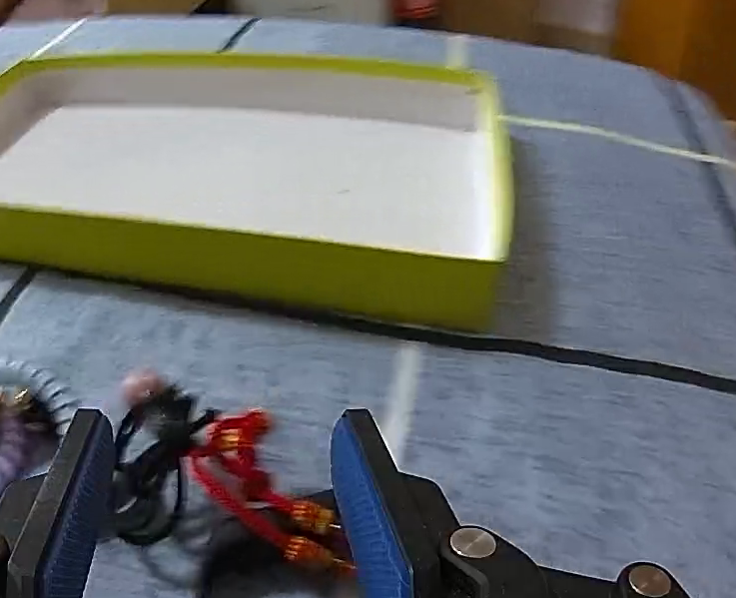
| camera-to-surface at (x=496, y=50) distance | 397 millimeters |
| camera-to-surface at (x=592, y=12) distance | 1616 millimeters |
| camera-to-surface at (x=319, y=211) distance | 262 millimeters |
| camera-to-surface at (x=360, y=3) distance | 1319 millimeters |
| camera-to-surface at (x=581, y=595) distance | 79 millimeters |
| camera-to-surface at (x=662, y=321) distance | 225 millimeters |
| distance camera to the surface at (x=191, y=150) | 293 millimeters |
| distance from the surface at (x=581, y=595) to the surface at (x=496, y=50) | 386 millimeters |
